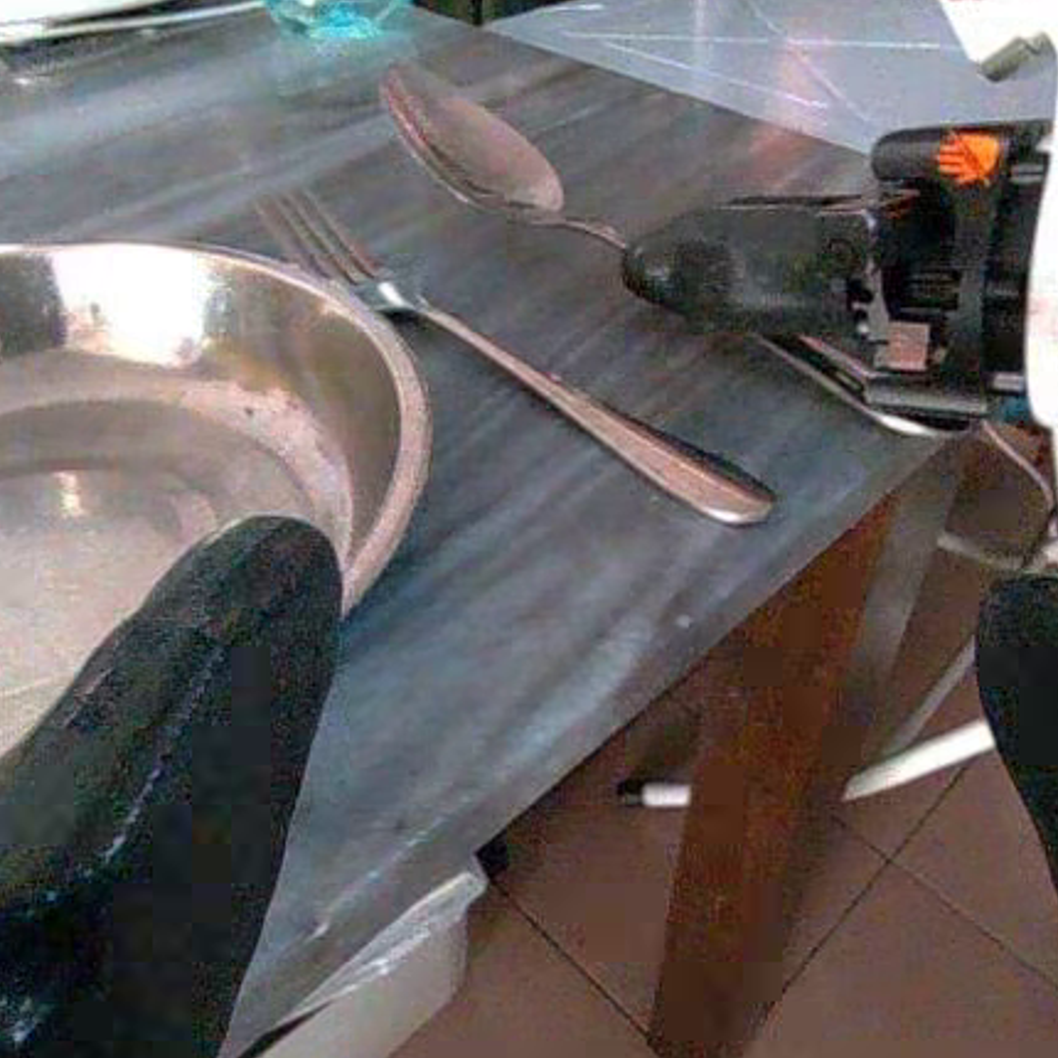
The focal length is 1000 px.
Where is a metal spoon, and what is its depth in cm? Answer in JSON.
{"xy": [468, 148], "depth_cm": 29.6}
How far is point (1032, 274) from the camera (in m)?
0.19
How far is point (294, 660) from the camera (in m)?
0.09
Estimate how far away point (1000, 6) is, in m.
0.19
